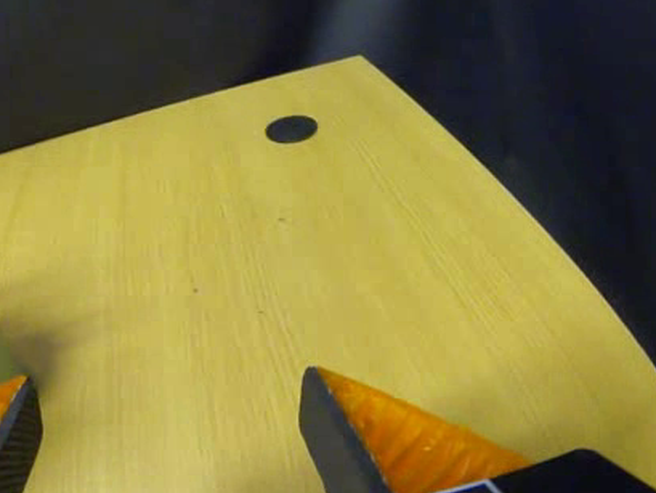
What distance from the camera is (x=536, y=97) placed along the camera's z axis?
0.668 meters

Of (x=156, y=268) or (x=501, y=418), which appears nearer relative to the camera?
(x=501, y=418)

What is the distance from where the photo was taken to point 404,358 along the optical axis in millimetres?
321

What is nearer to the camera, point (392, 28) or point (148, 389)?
point (148, 389)

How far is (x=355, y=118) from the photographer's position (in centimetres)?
53.9

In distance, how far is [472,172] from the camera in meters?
0.449

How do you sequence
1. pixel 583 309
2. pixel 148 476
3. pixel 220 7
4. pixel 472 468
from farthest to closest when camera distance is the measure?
1. pixel 220 7
2. pixel 583 309
3. pixel 148 476
4. pixel 472 468

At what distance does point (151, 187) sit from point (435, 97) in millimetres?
459

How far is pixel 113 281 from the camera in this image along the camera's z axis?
1.273 ft

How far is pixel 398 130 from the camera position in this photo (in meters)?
0.512

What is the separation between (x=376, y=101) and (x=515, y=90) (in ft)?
0.868

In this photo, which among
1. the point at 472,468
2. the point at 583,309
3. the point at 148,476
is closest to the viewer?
the point at 472,468

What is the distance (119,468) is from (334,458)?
0.688ft

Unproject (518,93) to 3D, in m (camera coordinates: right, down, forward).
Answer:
(0.291, -0.230, 0.687)

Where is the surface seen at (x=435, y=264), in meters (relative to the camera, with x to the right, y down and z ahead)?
(0.080, 0.016, 0.377)

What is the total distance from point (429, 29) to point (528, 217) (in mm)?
389

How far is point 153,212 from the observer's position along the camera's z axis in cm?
45.3

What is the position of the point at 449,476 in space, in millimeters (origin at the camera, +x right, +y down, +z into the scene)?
(32, 59, 105)

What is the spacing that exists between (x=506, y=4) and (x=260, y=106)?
15.07 inches

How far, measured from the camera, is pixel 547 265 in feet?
1.188

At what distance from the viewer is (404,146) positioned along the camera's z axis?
491 mm

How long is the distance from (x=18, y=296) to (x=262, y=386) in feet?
0.758

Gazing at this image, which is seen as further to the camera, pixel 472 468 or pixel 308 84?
pixel 308 84
